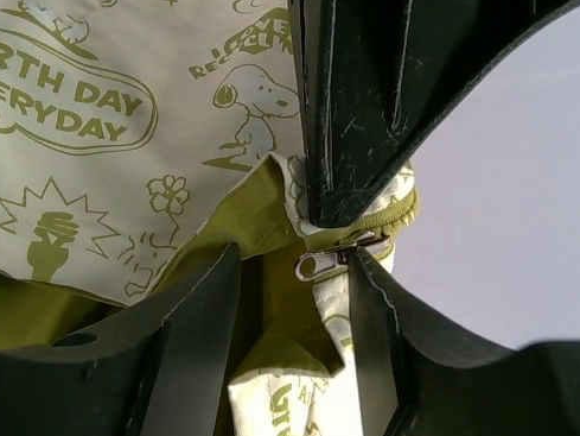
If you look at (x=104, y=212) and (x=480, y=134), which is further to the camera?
(x=480, y=134)

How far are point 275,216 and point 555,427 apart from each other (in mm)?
140

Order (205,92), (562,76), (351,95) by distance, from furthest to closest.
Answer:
(562,76) → (205,92) → (351,95)

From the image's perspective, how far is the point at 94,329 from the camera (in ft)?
0.275

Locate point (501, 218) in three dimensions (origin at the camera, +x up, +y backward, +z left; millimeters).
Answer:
(0, -701, -326)

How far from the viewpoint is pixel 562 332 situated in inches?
26.40

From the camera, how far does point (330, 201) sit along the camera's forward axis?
0.140 m

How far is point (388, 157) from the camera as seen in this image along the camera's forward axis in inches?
5.49

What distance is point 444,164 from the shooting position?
2.398 ft

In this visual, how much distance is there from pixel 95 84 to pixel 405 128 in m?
0.142

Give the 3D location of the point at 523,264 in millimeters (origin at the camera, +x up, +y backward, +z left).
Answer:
(-71, -690, -355)

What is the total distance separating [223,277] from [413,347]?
2.52 inches

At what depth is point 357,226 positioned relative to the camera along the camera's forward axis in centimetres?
15.6

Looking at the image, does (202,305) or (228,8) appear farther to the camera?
(228,8)

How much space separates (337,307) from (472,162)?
0.632 metres

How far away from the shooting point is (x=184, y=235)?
0.631 feet

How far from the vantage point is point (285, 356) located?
0.159 meters
